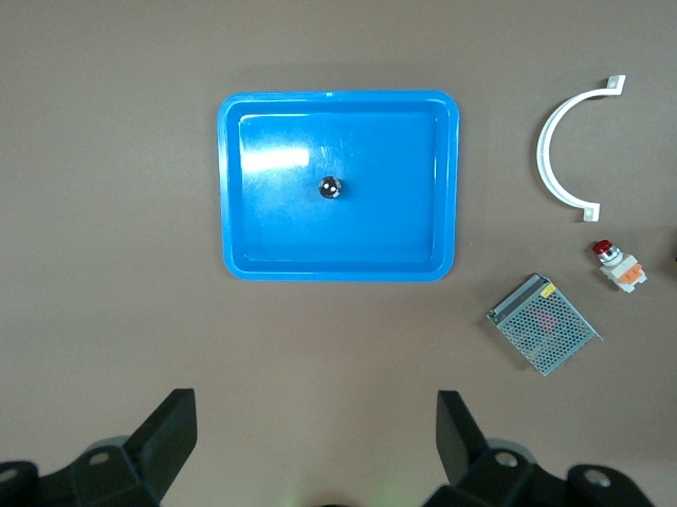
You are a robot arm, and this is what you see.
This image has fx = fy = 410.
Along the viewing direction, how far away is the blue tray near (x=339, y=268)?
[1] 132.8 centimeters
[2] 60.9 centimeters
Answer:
[2]
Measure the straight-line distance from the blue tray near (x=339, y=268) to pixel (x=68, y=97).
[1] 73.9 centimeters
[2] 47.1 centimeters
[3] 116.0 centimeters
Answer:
[2]
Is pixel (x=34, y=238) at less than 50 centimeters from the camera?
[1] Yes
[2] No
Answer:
[2]
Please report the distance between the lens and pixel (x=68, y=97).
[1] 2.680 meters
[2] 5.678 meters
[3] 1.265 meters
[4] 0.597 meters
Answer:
[4]
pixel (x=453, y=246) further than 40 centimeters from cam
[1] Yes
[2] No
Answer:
[1]
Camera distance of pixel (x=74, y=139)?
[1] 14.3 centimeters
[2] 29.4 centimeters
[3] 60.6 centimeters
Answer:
[3]
